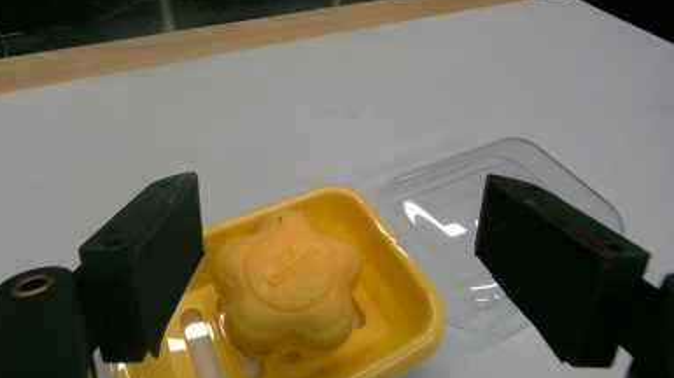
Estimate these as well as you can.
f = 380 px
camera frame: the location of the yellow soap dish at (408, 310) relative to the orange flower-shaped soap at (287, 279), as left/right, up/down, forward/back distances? 5.4cm right / 1.9cm down / 1.8cm forward
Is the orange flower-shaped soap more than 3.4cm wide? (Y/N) Y
